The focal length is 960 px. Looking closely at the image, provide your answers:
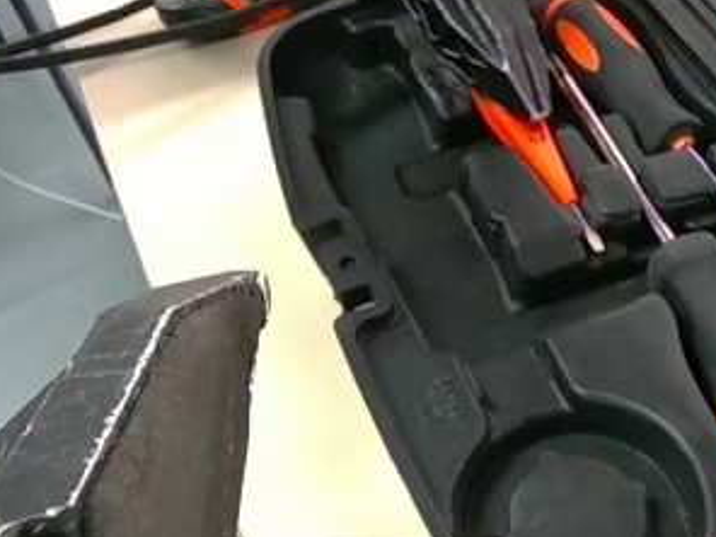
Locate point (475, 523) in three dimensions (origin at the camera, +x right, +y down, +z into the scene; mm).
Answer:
(27, 59, 221)

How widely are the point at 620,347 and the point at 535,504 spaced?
0.047m

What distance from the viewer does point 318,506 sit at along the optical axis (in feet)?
0.833

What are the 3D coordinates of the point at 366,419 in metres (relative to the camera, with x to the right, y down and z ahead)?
(0.003, 0.041, 0.268)

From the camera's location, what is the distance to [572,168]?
288mm

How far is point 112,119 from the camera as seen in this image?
14.79 inches

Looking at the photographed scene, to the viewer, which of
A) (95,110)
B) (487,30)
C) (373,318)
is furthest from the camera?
(95,110)

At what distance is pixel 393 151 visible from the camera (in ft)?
1.071

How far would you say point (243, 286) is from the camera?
0.100 meters

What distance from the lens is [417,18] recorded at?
33.4 cm

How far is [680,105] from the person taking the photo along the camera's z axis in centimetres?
29.9

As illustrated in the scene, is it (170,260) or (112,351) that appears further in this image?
(170,260)

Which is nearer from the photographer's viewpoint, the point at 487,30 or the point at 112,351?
the point at 112,351

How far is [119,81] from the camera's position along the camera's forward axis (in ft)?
1.279

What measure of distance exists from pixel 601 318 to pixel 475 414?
0.140 feet

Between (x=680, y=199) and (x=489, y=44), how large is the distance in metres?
0.077

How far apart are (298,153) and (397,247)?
0.043 meters

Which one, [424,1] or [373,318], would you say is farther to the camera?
[424,1]

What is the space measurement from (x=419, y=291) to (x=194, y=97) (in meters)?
0.138

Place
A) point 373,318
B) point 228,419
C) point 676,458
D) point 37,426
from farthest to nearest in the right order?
point 373,318 → point 676,458 → point 228,419 → point 37,426

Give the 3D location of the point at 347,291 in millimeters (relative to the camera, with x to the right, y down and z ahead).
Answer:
(-2, 6, 261)

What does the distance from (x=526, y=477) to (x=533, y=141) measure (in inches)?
4.42

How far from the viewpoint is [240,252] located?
1.042ft
